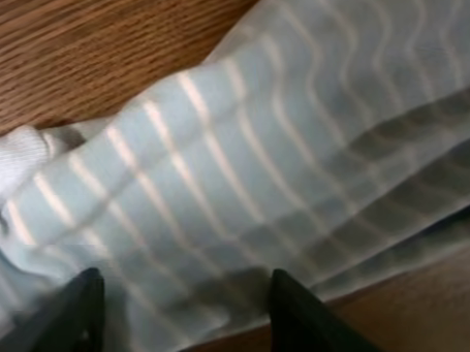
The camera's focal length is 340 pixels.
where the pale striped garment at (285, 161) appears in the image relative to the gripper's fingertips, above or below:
above
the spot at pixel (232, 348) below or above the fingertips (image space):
below
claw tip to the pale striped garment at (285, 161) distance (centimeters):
5
